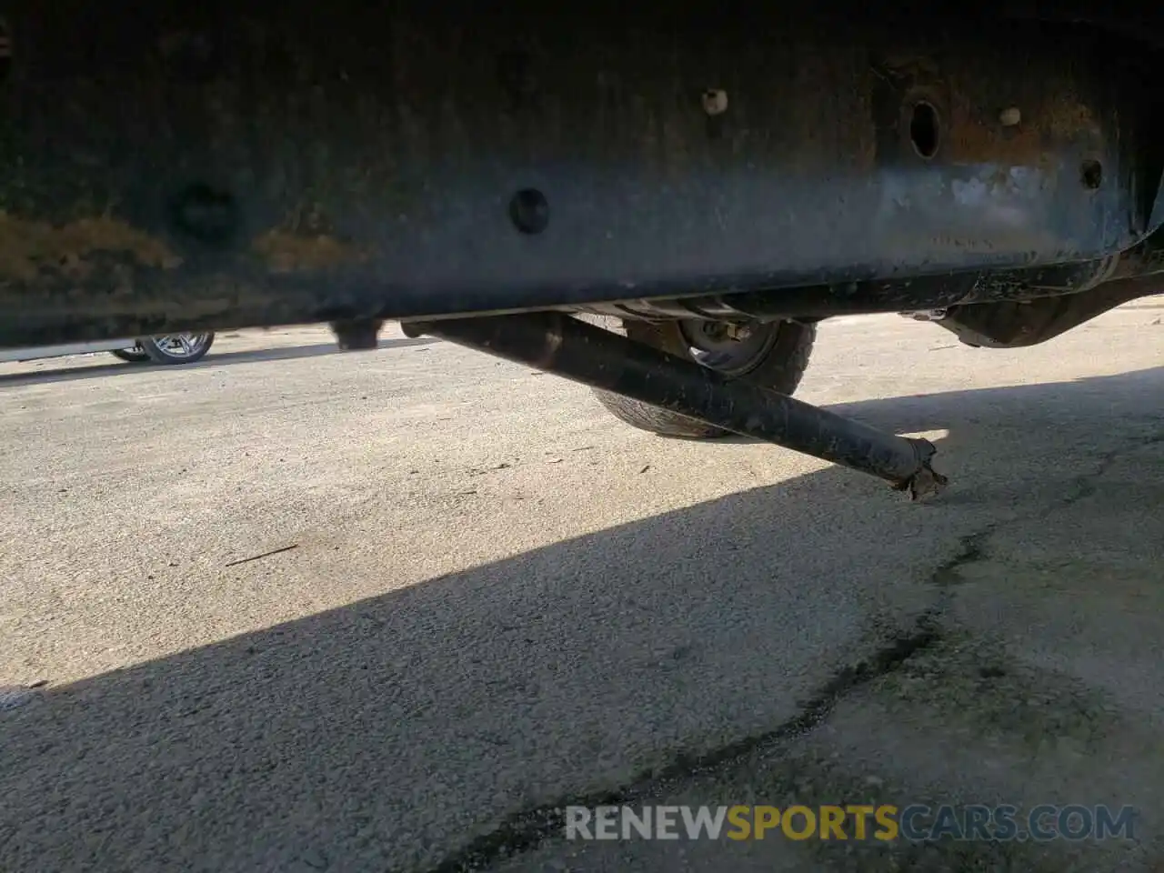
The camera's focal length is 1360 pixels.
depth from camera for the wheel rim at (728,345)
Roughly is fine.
The wheel rim at (728,345) has a depth from the camera of 4.7 m.
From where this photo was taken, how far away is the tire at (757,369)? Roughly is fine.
Relative to the camera, the tire at (757,369) sits at a depth of 4.8 m.
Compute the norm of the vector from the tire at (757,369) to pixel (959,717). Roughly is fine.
A string stretched from the tire at (757,369) to pixel (959,717) would measure 2.1 m.
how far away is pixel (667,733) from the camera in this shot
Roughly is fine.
Pixel (667,733) has a depth from the camera of 2.9 m.
